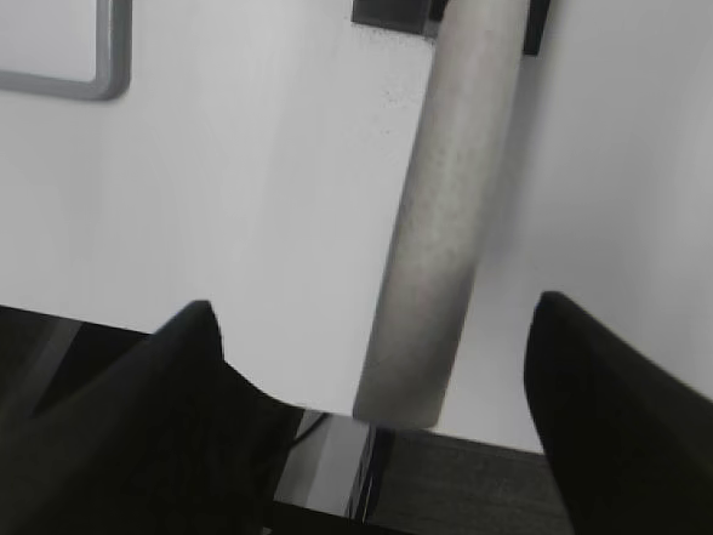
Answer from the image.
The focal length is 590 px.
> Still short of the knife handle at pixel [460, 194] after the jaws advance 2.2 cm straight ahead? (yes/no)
no
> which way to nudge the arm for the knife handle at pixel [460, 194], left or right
Right!
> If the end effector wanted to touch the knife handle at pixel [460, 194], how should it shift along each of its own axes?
Right: 1.7 cm, up: 2.9 cm, forward: 1.0 cm
